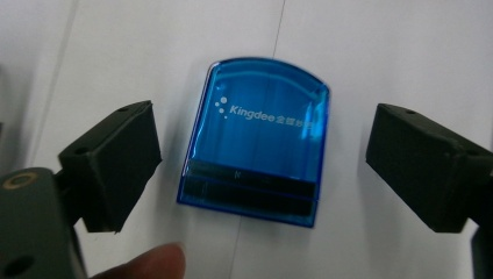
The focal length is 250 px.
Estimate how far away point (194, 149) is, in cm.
9.2
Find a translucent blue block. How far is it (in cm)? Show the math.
Pixel: (252, 172)
Endpoints: (245, 214), (273, 59)
Size in the image = sqrt((273 - 245)**2 + (214 - 59)**2) = 158 px
Real size ~ 6.0 cm
Distance = focal length * real size / size in the image = 250 * 6.0 / 158 = 9.5 cm
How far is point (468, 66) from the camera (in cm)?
12.3
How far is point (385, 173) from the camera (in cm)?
8.8
